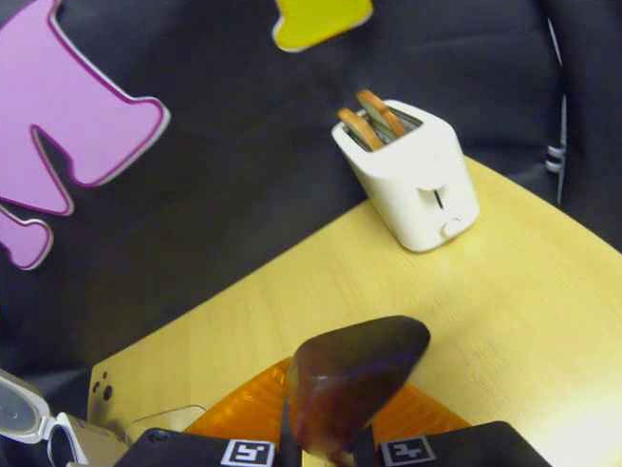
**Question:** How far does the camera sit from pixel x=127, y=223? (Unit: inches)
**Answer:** The camera is 14.9 inches from pixel x=127, y=223.

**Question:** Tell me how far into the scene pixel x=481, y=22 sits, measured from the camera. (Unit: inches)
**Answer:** Depth: 12.1 inches.

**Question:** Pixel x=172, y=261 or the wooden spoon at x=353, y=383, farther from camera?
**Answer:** Pixel x=172, y=261 sits farther back.

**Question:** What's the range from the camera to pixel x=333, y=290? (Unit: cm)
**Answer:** Roughly 43.9 centimeters from the viewpoint.

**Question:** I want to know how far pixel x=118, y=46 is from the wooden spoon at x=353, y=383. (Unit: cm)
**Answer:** About 37.9 centimeters, straight-line.

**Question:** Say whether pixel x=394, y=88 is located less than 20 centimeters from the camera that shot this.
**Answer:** no

